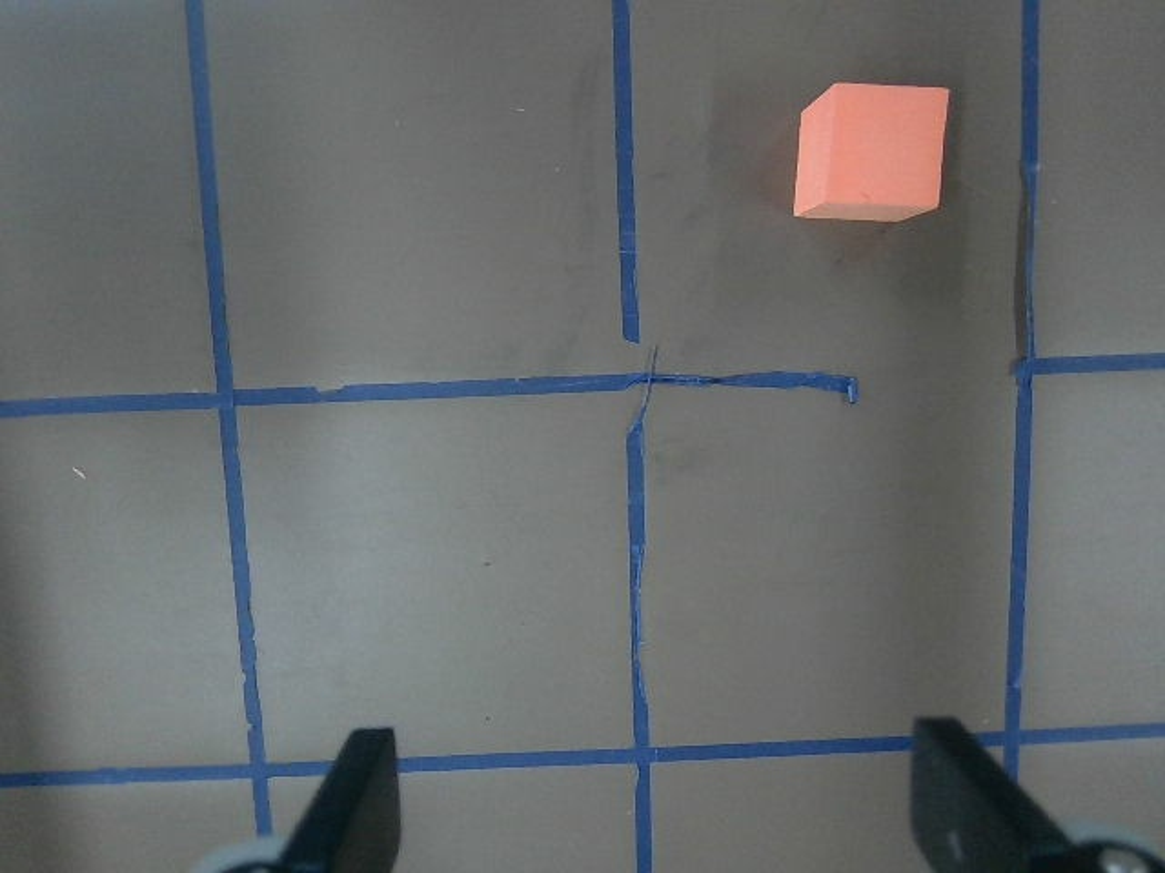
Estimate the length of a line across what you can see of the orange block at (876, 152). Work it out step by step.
Physical span ≈ 7.9 cm
Opposite edges: (798, 149), (943, 156)
Span in pixels = √((943 - 798)² + (156 - 149)²) = 145 px
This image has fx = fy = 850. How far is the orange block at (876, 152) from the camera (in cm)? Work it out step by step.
Distance = focal length × physical span / span in pixels = 850 × 7.9 / 145 = 46.3 cm
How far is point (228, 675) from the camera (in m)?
0.53
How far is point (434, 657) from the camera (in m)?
0.53
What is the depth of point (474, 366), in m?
0.51
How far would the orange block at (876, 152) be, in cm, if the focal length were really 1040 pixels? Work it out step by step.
Distance = focal length × physical span / span in pixels = 1040 × 7.9 / 145 = 56.7 cm
